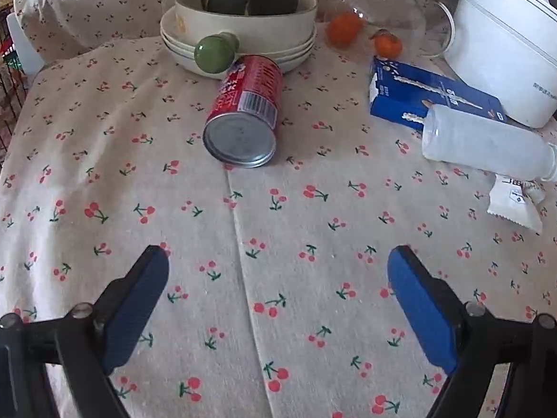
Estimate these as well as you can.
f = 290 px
**Question:** Locate the red can and estimate the distance from the camera (cm).
**Answer:** (247, 109), 18.1 cm

**Question:** At which pixel can you see the stacked bowls, and how far away, in cm?
**Answer:** (242, 33), 23.0 cm

